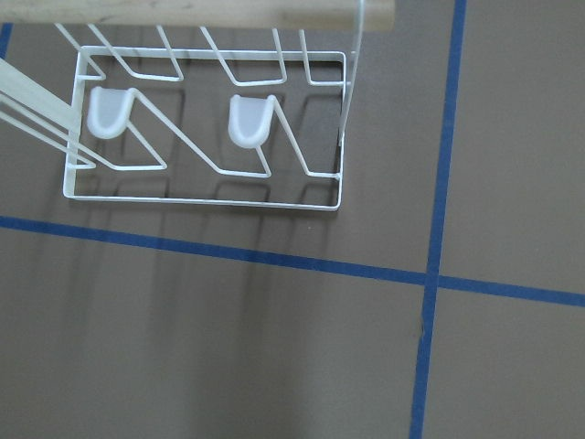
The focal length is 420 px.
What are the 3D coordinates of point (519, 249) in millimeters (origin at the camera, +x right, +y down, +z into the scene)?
(181, 25, 338)

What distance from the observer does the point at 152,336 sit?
1.130 feet

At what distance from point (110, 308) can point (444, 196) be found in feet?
0.952

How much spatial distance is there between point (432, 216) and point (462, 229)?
0.085ft

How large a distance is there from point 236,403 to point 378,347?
0.122 metres

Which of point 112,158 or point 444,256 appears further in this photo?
point 112,158

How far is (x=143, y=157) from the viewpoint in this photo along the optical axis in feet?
1.187

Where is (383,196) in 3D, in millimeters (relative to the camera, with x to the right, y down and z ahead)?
(74, -18, 348)

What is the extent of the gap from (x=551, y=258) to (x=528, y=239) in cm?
2.3

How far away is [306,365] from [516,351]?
0.164 meters

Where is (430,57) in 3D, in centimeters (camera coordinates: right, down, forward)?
(11.6, -13.7, 36.0)

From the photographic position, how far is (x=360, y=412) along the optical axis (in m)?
0.329

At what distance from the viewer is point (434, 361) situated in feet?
1.086

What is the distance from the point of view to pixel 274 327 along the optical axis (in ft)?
1.117

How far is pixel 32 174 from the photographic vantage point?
36.6 centimetres

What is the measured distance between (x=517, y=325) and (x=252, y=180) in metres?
0.241

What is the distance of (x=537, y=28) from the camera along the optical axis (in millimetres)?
358

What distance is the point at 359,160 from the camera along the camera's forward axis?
0.353 metres

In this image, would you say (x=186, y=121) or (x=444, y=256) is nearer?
(x=444, y=256)

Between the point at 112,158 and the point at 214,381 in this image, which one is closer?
the point at 214,381

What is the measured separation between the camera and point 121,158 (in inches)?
14.28
